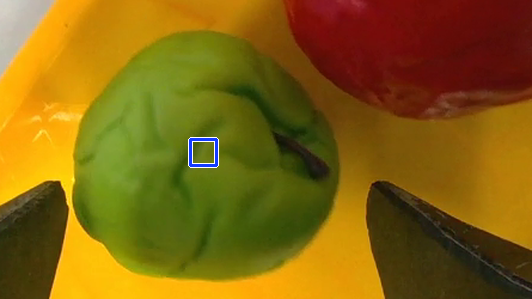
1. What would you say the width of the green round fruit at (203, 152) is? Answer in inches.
2.4
